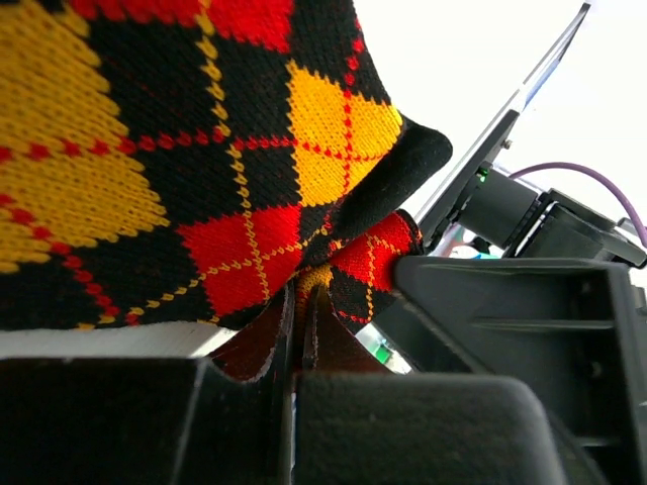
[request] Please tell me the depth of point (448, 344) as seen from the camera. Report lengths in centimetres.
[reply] Estimated at 14.9 cm.
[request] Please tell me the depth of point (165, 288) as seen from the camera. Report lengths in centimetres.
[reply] About 8.2 cm.
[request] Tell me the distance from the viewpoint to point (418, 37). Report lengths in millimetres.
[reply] 130 mm or so.
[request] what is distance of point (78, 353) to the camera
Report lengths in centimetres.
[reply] Roughly 8.3 cm from the viewpoint.
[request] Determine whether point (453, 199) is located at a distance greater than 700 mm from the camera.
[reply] No.
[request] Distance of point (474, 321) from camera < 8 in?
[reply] Yes.
